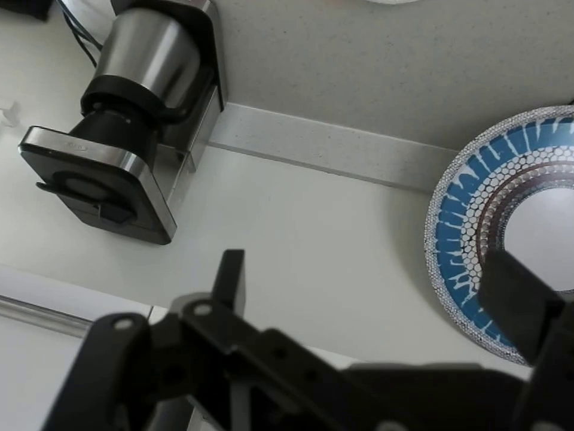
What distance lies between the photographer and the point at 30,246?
0.82 metres

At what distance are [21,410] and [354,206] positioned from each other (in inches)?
25.75

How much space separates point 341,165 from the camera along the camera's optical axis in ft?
2.96

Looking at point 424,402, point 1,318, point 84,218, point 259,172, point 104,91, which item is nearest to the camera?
point 424,402

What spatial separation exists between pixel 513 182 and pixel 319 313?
0.40 metres

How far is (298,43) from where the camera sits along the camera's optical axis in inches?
29.77

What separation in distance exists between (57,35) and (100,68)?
19.61 inches

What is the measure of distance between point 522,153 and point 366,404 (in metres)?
0.78

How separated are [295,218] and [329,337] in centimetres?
23.4

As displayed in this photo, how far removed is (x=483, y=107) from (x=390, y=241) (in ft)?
0.95

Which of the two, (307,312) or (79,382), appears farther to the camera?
(307,312)

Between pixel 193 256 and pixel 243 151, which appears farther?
pixel 243 151

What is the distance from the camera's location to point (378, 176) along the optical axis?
0.90 m

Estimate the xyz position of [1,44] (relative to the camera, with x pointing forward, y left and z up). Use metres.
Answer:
(1.027, 0.676, 0.404)

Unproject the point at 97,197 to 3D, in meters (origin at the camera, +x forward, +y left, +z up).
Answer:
(0.645, 0.282, 0.027)

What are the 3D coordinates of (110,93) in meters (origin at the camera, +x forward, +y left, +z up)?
(0.639, 0.259, 0.180)

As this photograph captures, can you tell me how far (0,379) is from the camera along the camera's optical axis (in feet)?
1.18

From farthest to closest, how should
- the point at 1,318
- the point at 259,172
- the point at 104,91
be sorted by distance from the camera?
the point at 259,172 > the point at 104,91 > the point at 1,318

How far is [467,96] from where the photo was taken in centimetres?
76.9

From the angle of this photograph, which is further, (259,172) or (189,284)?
(259,172)

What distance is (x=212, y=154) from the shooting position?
916 mm

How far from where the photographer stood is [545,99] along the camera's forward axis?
0.74 m

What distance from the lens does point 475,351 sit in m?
0.77
